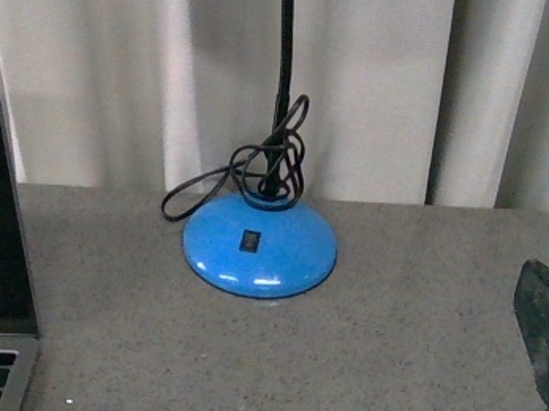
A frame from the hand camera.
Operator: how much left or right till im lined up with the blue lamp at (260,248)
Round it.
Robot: Right by 5 centimetres
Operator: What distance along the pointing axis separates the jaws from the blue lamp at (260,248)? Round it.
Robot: About 34 centimetres
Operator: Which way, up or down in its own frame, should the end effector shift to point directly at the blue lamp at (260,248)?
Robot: Down
